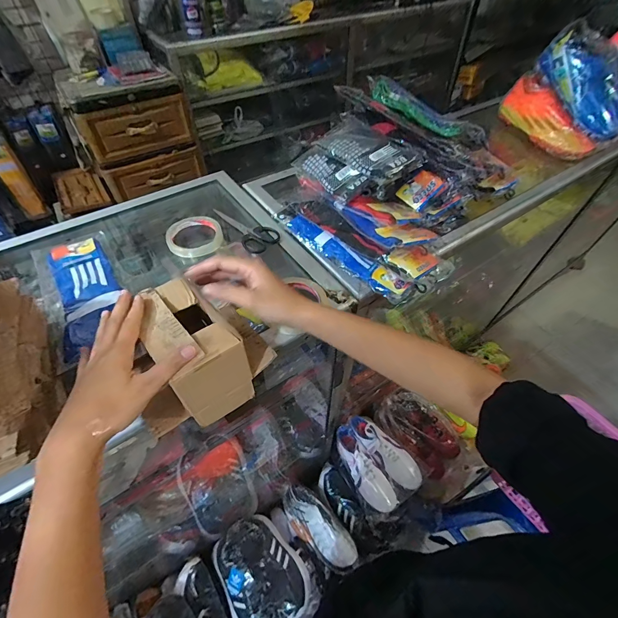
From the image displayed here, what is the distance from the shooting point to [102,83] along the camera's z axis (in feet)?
4.194

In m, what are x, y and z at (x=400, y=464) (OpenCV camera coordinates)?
(0.254, 0.430, 0.926)

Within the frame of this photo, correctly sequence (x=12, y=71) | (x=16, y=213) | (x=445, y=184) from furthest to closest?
(x=16, y=213), (x=12, y=71), (x=445, y=184)

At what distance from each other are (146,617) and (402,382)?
2.702 feet

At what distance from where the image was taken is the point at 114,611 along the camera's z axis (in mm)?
761

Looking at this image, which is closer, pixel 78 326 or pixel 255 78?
pixel 78 326

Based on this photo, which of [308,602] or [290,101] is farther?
[290,101]

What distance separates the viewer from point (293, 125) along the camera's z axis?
190.4 centimetres

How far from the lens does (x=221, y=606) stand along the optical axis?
33.51 inches

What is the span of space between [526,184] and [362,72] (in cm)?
149.2

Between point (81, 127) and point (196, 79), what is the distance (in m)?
0.590

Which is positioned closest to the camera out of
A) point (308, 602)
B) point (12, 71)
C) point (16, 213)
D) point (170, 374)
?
point (170, 374)

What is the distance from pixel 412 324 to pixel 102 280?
110.1cm

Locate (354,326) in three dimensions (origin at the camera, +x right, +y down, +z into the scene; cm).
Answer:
(5.0, 1.9, 36.8)

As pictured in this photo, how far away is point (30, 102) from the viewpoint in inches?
57.53

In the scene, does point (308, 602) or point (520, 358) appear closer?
point (308, 602)

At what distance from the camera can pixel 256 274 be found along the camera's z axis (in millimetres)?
356

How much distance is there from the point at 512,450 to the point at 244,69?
1863 millimetres

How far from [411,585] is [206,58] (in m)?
1.941

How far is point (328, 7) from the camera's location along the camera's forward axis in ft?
5.849

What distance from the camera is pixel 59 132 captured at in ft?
4.928

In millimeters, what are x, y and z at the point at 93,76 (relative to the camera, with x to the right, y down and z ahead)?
(-857, -923, 1327)

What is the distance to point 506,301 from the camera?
1.499 metres
